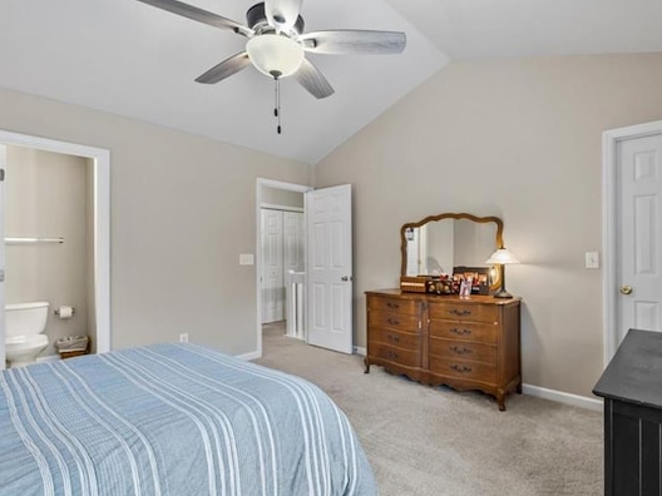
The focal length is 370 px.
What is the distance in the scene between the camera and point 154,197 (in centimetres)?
363

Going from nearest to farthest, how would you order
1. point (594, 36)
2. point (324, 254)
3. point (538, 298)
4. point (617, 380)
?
1. point (617, 380)
2. point (594, 36)
3. point (538, 298)
4. point (324, 254)

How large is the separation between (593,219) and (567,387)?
1.36 metres

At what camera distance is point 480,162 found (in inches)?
132

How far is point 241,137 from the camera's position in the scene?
411 cm

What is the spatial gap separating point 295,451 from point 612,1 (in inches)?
113

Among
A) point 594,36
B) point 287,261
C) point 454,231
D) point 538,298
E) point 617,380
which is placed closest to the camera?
point 617,380

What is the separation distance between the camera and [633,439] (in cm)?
98

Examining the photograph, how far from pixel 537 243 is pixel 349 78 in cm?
230

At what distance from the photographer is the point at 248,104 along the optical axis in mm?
3673

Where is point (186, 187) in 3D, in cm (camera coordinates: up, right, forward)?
(61, -144, 384)

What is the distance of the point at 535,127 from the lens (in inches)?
118

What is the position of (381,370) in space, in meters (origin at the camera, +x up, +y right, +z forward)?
(-1.26, 0.53, 3.76)

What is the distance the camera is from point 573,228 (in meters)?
2.80

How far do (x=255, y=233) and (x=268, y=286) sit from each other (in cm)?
232

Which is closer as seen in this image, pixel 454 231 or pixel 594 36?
pixel 594 36

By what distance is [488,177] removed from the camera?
3.32 metres

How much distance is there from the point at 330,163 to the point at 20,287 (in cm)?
356

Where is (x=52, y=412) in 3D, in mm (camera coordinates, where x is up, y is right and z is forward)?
(-554, -931, 1315)

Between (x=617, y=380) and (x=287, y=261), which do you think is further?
(x=287, y=261)

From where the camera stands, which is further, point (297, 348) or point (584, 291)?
point (297, 348)

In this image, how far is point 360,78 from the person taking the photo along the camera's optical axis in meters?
3.58

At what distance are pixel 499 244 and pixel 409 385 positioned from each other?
59.3 inches
